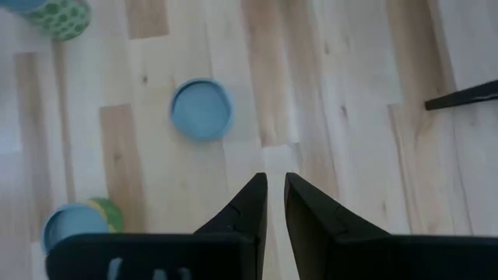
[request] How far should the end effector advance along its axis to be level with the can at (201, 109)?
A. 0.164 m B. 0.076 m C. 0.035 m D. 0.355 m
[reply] A.
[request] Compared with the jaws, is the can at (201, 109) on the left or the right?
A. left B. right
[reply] A.
